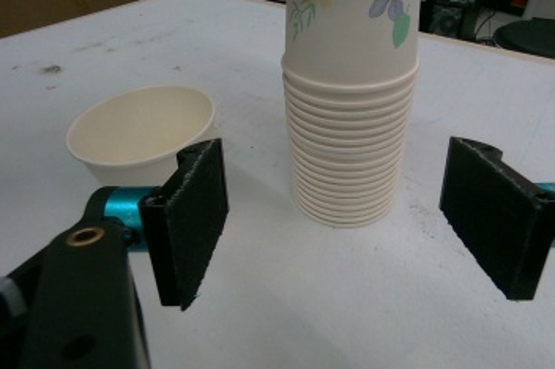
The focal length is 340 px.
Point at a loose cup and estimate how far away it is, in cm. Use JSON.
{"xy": [141, 139], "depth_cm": 20.5}
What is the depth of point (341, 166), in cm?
18.6
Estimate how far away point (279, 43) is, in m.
0.45
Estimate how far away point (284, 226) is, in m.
0.22
